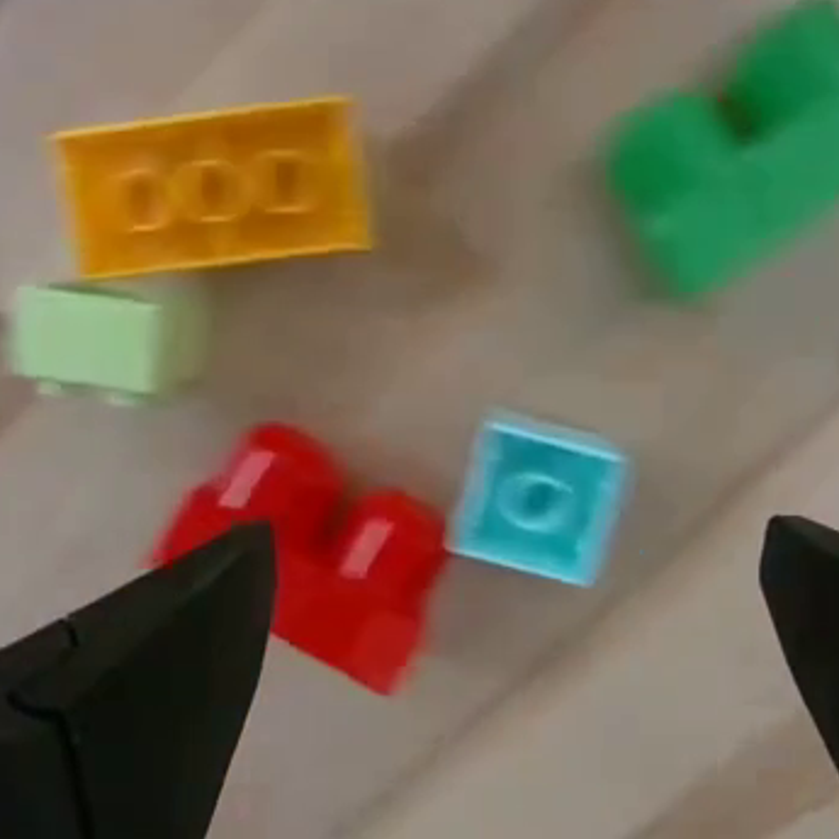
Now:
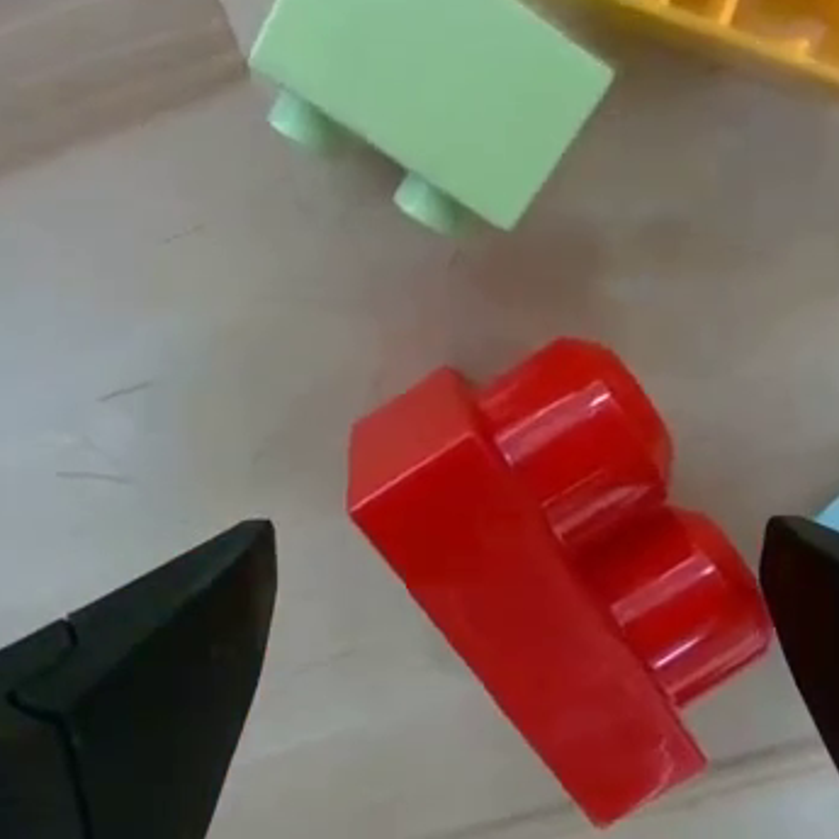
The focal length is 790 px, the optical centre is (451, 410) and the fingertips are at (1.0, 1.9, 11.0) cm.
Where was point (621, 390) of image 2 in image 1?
[282, 445]
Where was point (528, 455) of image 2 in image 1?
[244, 501]
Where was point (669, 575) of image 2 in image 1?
[364, 538]
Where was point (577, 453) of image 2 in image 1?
[269, 490]
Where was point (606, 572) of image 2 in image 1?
[329, 551]
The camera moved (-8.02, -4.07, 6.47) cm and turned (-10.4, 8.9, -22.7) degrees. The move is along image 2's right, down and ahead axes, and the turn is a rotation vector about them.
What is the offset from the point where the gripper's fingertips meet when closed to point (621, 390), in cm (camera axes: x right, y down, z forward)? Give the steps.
Match in image 1: (282, 445)
Lens distortion: small
Without the rotation = (282, 445) rotated by (10.4, -8.9, 22.7) degrees = (176, 205)
Shift in x = 176 − 621 = -445 px
Pixels from centre = 176 − 451 = -275 px
Depth = (focal length × move right − pixels from centre × move ahead) ÷ shift = (790 × (-8.02) − (-275) × 6.47) ÷ (-445) = (-6335.8 − (-1779.25)) ÷ (-445) = -4556.55 ÷ (-445) = 10.2 cm
Right of the camera = (x − centre x) × depth ÷ focal length = (621 − 451) × 10.2 ÷ 790 = 2.2 cm
Down from the camera = (y − centre y) × depth ÷ focal length = (390 − 410) × 10.2 ÷ 790 = -0.3 cm
Offset = (right, down, depth) − fingertips = (2.2, -0.3, 10.2) − (1.0, 1.9, 11.0) = (1.2, -2.2, -0.8) cm
If I closed now, would that point be between the fingertips? no
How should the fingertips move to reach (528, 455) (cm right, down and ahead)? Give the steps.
Match in image 1: (244, 501)
Lens distortion: small
Without the rotation = (244, 501) rotated by (10.4, -8.9, 22.7) degrees = (116, 244)
Shift in x = 116 − 528 = -412 px
Pixels from centre = 116 − 451 = -335 px
Depth = (focal length × move right − pixels from centre × move ahead) ÷ shift = (790 × (-8.02) − (-335) × 6.47) ÷ (-412) = (-6335.8 − (-2167.45)) ÷ (-412) = -4168.35 ÷ (-412) = 10.1 cm
Right of the camera = (x − centre x) × depth ÷ focal length = (528 − 451) × 10.1 ÷ 790 = 1.0 cm
Down from the camera = (y − centre y) × depth ÷ focal length = (455 − 410) × 10.1 ÷ 790 = 0.6 cm
Offset = (right, down, depth) − fingertips = (1.0, 0.6, 10.1) − (1.0, 1.9, 11.0) = (0.0, -1.3, -0.9) cm
If I closed now, would that point be between the fingertips? maybe
